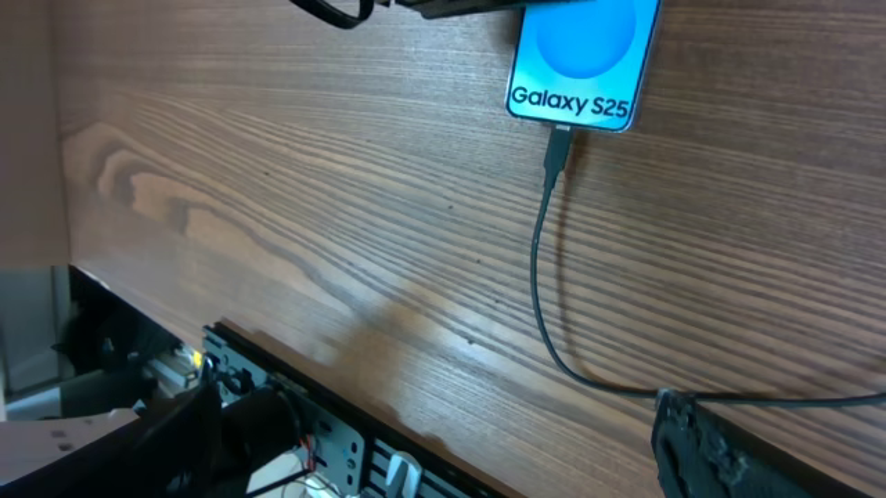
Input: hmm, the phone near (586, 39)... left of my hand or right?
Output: right
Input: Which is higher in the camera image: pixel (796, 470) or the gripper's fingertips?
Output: the gripper's fingertips
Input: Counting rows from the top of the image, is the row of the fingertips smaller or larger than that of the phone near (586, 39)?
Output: larger
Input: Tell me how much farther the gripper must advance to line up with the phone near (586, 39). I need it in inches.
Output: about 8.0 inches
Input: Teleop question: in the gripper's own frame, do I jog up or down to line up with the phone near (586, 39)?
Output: up
